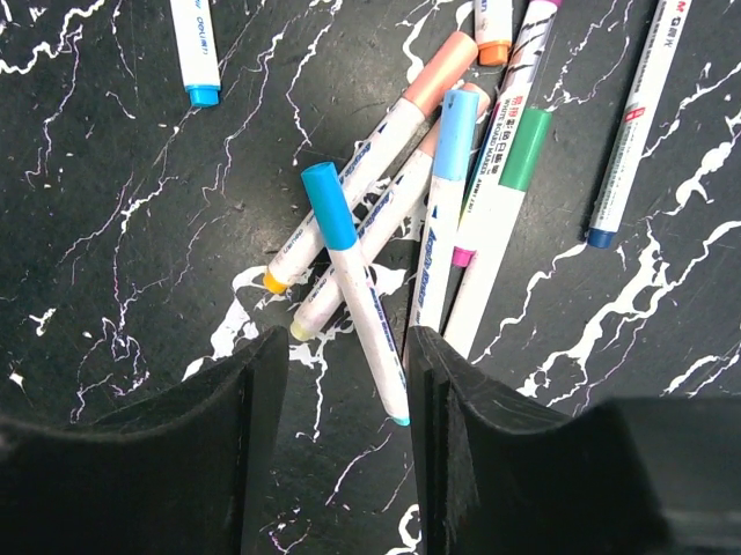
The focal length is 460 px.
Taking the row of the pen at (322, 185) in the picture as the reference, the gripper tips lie below it.
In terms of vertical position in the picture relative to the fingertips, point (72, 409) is further down.
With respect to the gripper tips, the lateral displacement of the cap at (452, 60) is 3.9 cm to the right.
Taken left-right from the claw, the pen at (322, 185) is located 0.8 cm to the left.
